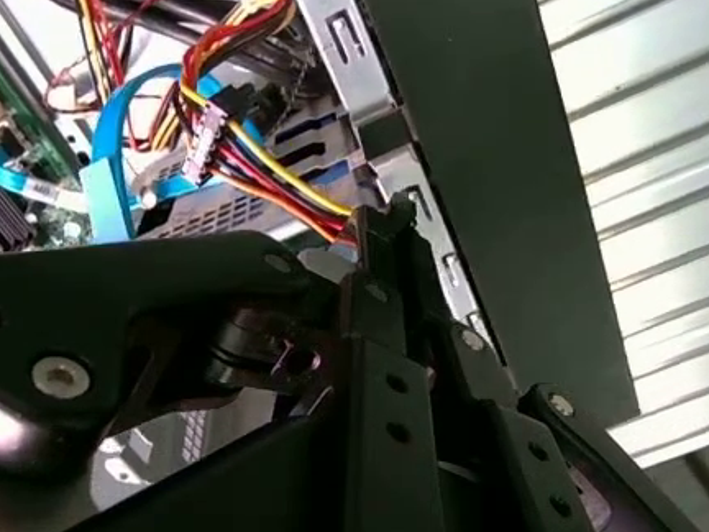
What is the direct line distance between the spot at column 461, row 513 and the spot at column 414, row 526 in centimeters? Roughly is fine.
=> 2 cm
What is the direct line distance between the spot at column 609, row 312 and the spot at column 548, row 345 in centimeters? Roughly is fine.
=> 2 cm
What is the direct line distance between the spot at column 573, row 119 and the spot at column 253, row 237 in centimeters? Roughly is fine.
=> 28 cm
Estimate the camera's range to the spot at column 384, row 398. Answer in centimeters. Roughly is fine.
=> 9 cm
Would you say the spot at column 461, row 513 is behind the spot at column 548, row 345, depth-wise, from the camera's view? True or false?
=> false
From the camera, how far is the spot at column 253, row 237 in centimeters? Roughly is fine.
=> 12 cm
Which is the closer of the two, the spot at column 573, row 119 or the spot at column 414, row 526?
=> the spot at column 414, row 526
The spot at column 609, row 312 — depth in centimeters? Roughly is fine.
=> 19 cm
